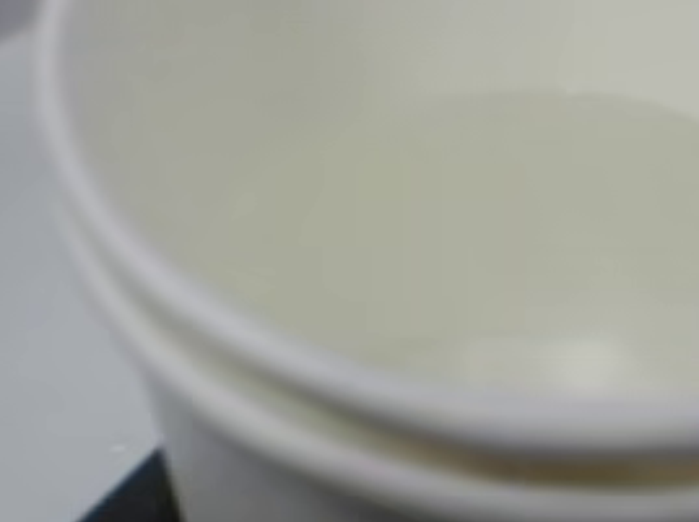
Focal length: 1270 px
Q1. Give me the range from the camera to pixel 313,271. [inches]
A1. 5.2 inches

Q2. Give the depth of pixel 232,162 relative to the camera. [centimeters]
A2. 11.7 centimeters

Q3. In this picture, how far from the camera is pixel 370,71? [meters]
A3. 0.124 meters

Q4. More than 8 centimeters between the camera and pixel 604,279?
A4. yes

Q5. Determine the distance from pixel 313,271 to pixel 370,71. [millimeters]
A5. 21 millimeters

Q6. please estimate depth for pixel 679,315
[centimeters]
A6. 13.2 centimeters

